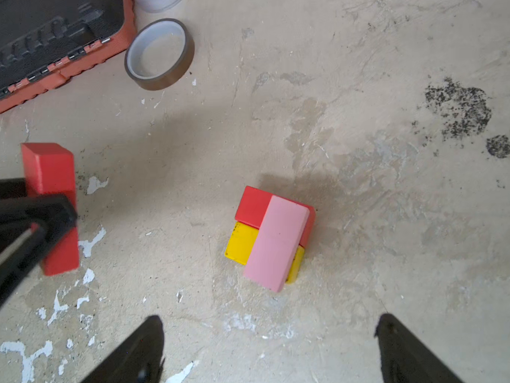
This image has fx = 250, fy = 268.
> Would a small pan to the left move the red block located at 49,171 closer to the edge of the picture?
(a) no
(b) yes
(a) no
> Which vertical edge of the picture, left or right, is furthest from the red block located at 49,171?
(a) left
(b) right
(b) right
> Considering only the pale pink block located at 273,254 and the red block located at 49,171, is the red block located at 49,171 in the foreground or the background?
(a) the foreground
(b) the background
(a) the foreground
